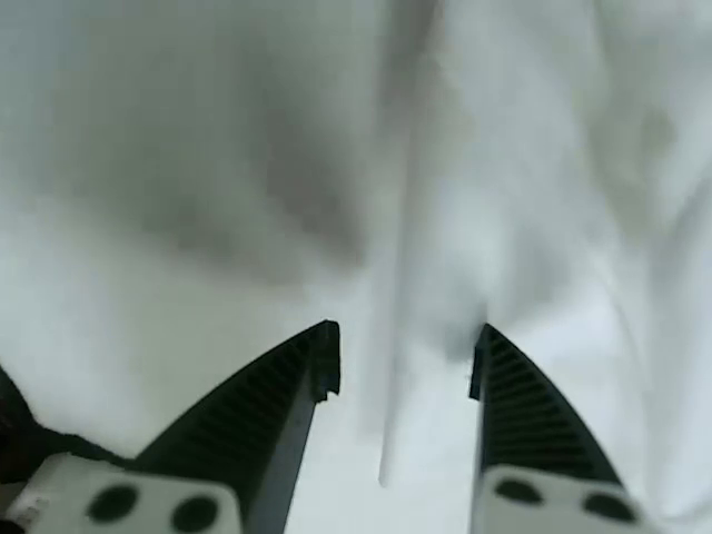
- point 110,100 camera range: 4.3in.
- point 562,71 camera range: 3.9in.
- point 68,85 camera range: 4.2in.
- point 43,43 camera range: 4.1in.
- point 334,229 camera range: 4.8in.
- point 483,32 camera range: 3.7in.
- measured distance point 567,144 to point 110,100: 3.9in.
- measured depth of point 567,144: 4.2in.
